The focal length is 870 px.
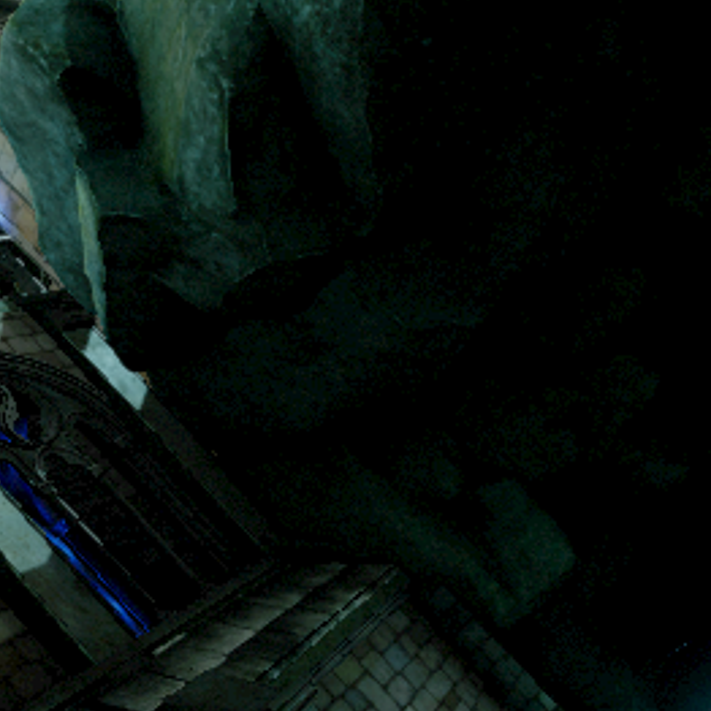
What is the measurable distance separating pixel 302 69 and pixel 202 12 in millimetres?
905

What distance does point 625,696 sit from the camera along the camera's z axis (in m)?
12.3

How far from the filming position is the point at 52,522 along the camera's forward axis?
14.0 meters

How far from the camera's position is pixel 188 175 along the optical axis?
27.4 ft

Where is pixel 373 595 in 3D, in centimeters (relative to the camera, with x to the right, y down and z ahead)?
(27, 319, 1111)

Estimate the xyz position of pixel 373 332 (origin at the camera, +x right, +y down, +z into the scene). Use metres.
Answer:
(0.23, -0.19, 9.13)

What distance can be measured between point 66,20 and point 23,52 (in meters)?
0.49

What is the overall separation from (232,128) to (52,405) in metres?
6.06

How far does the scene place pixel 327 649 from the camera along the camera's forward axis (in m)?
9.89

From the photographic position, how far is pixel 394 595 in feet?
37.6

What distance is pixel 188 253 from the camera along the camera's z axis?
8989 mm

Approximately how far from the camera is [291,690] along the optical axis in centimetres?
823

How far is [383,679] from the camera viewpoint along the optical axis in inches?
407

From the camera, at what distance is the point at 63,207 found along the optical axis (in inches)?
403

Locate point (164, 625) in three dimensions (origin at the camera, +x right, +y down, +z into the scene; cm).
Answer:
(-213, 313, 988)
